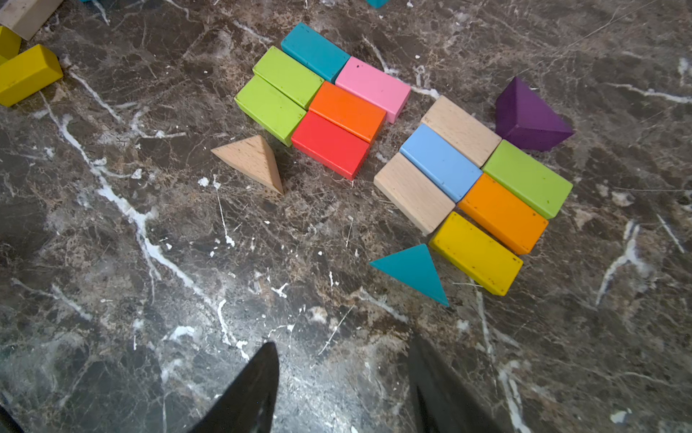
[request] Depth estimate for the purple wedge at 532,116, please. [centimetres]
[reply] 18.0 cm
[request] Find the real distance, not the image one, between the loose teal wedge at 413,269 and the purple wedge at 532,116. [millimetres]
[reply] 139 mm
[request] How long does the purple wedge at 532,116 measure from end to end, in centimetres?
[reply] 5.7 cm
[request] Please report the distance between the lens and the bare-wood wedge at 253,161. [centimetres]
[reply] 18.3 cm
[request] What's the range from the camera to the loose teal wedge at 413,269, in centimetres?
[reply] 16.2 cm
